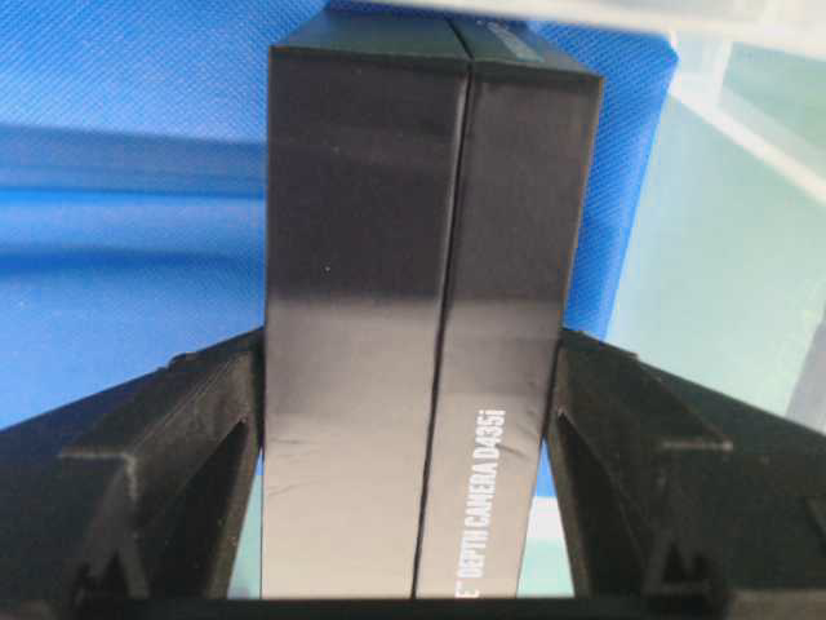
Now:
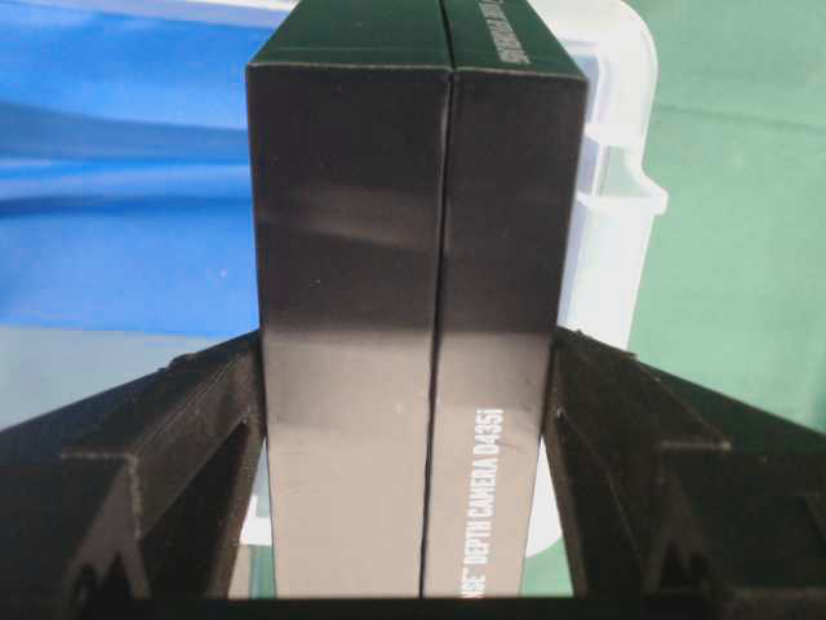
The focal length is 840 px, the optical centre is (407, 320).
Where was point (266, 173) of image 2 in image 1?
moved
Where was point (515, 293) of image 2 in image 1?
moved
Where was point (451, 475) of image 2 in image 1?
moved
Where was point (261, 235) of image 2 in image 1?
moved
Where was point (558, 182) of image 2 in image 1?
moved
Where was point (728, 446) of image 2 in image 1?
on the gripper
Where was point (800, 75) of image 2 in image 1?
out of view
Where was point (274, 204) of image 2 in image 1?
moved
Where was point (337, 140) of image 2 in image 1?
moved
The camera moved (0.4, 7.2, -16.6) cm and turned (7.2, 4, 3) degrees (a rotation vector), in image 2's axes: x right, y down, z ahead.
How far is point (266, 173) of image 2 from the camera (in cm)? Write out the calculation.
In image 1: it moved, so can't triangulate
Estimated depth ≈ 12.3 cm
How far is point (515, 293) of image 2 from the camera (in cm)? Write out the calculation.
In image 1: it moved, so can't triangulate
Estimated depth ≈ 13.7 cm
